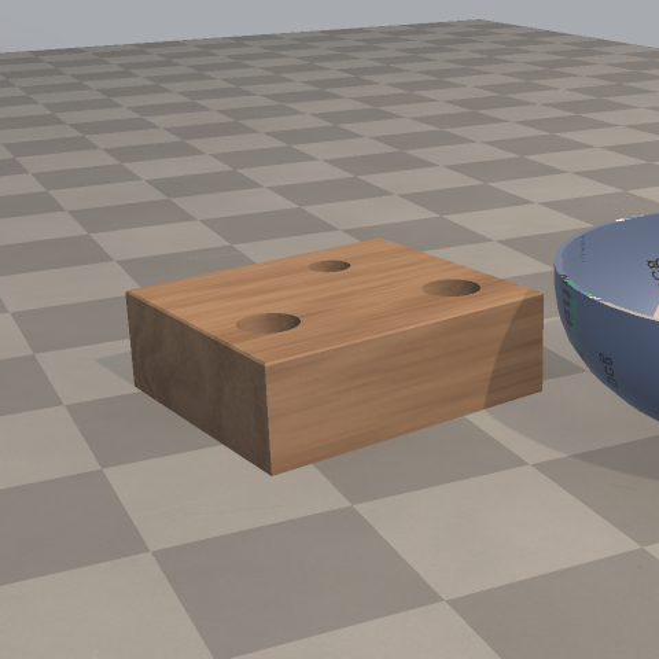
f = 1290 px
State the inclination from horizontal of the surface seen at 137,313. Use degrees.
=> 90
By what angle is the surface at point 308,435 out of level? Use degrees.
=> 90
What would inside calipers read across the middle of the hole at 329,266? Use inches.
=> 0.4
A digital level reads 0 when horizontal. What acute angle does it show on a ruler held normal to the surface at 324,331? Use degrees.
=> 90
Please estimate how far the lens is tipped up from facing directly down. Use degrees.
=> 71
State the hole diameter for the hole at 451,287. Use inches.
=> 0.6
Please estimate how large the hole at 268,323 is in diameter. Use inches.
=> 0.6
